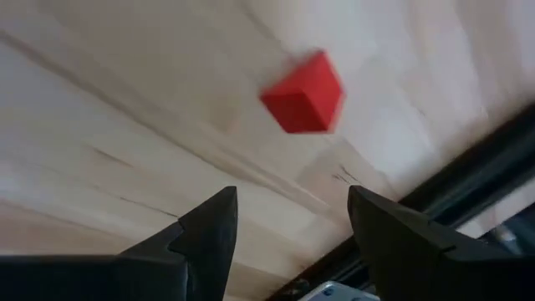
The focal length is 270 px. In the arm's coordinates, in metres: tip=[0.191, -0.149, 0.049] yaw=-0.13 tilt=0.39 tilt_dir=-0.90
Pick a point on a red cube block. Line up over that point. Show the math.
Red cube block: pixel (302, 100)
Going straight down, the gripper lands at: (261, 126)
Gap right in the picture: about 0.016 m
Gap up in the picture: about 0.021 m
Picture right, in the arm's axes = (cos(yaw), sin(yaw)) = (cos(-0.13), sin(-0.13)) = (0.992, -0.130)
Picture up, in the arm's axes = (-sin(yaw), cos(yaw)) = (0.130, 0.992)
Move = gap right * picture right + gap up * picture up = 0.016 * (0.992, -0.130) + 0.021 * (0.130, 0.992) = (0.019, 0.019) m
New position = tip + move = (0.191, -0.149) + (0.019, 0.019) = (0.210, -0.130) m
Length of the move = sqrt(0.019^2 + 0.019^2) = 0.027 m
Lined up to begin with (within 0.02 m)? 0.027 >= 0.02, so no
